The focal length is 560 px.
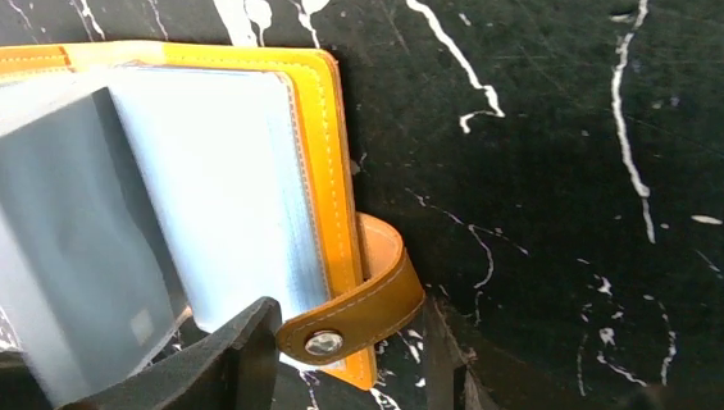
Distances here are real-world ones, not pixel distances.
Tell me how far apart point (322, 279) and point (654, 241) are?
0.09 metres

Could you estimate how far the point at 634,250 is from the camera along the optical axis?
0.11 meters

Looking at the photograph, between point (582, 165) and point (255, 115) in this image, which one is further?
point (255, 115)

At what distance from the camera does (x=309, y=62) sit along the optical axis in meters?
0.13

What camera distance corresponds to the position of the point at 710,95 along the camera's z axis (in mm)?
91

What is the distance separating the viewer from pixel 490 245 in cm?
13.0

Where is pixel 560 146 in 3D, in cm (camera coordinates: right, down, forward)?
(3.9, -1.1, 11.0)

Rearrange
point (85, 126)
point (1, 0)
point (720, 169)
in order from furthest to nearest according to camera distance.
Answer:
point (1, 0)
point (85, 126)
point (720, 169)

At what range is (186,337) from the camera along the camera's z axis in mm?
247

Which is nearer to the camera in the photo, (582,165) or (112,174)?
(582,165)

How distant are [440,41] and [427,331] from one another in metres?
0.07

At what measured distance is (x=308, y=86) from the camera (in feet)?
0.43

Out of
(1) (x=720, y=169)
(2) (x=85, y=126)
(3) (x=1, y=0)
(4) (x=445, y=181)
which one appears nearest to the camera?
(1) (x=720, y=169)

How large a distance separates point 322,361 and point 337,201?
41 mm

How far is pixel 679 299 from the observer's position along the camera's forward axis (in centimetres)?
11.0

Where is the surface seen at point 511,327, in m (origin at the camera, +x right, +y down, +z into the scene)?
(0.038, 0.031, 0.138)

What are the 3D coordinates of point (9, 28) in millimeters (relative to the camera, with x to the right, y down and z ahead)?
(-126, -63, 205)

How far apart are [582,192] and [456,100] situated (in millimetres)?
32

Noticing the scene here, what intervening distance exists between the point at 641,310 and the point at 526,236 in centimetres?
2.9

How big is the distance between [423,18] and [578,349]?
83 millimetres

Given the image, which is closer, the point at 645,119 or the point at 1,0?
the point at 645,119

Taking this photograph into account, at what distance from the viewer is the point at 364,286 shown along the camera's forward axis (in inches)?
5.38

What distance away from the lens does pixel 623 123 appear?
10.1 cm
